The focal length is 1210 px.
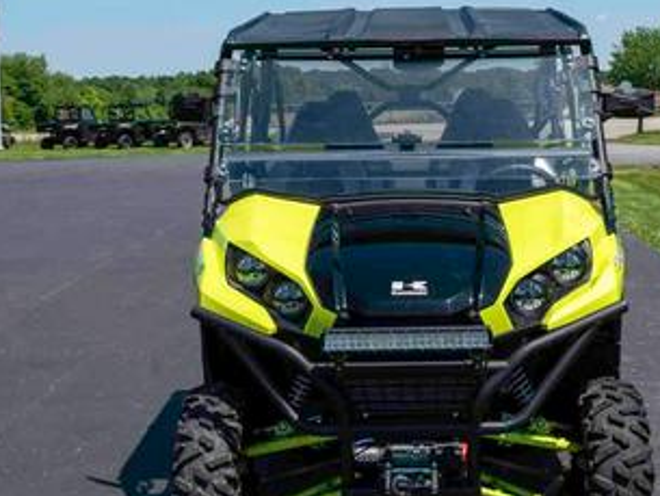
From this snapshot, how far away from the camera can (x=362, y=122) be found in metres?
5.39

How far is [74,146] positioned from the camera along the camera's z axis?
2083 inches

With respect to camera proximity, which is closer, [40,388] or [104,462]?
[104,462]

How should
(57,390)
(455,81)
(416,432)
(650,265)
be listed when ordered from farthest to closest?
1. (650,265)
2. (57,390)
3. (455,81)
4. (416,432)

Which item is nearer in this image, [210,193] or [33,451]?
[210,193]

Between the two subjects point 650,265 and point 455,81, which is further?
point 650,265

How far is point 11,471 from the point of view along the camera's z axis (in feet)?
20.1

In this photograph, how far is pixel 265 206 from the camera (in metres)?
4.71

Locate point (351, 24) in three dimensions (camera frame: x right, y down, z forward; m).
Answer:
(0.10, -1.02, 5.51)

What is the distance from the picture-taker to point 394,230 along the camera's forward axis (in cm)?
441

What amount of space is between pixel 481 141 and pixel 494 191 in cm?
30

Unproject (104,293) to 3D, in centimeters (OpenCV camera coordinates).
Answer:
(-210, 42, 1157)

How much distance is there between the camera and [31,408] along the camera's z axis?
24.2 feet

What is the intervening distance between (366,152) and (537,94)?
2.63 ft

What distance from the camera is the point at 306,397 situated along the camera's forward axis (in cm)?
435

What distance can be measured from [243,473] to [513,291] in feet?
3.96

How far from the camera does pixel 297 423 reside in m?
4.19

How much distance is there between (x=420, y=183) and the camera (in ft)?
16.8

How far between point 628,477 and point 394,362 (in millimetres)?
912

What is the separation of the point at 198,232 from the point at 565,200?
468 inches

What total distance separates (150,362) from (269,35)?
3.70 meters

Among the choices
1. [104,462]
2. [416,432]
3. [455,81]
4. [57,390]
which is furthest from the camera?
[57,390]

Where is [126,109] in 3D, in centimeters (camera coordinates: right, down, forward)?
(-896, -614, 5412)
